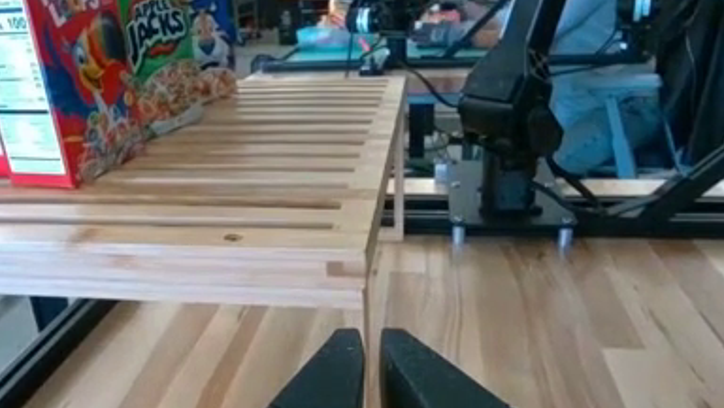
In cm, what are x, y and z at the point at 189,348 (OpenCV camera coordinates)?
(-13.7, 11.5, 47.1)

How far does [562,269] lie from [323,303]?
0.394 m

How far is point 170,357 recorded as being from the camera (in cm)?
46.0

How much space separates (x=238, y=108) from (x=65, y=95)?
0.622 feet

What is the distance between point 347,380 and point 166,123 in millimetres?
372

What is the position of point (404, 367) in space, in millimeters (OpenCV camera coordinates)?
(6, 24, 87)

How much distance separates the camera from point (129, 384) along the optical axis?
426 millimetres

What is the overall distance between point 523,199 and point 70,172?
0.464 metres

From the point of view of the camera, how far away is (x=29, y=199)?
1.006ft

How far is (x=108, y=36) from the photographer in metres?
0.340

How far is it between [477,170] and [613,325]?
306 mm

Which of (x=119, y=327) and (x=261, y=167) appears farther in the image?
(x=119, y=327)

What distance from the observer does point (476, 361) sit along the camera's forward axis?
45.0 centimetres

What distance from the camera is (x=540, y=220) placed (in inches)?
25.21

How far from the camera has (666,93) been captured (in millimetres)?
1710

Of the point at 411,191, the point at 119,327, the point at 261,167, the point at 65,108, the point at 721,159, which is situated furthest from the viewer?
the point at 411,191

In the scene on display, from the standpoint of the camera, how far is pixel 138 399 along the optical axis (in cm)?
41.0

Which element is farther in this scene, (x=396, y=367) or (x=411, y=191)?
(x=411, y=191)

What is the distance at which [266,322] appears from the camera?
506 millimetres

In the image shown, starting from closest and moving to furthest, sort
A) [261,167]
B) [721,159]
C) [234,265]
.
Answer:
1. [234,265]
2. [261,167]
3. [721,159]

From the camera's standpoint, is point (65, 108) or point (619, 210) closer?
point (65, 108)

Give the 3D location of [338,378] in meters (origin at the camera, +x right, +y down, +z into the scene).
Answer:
(-0.003, 0.023, 0.081)

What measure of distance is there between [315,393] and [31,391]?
16.80 inches
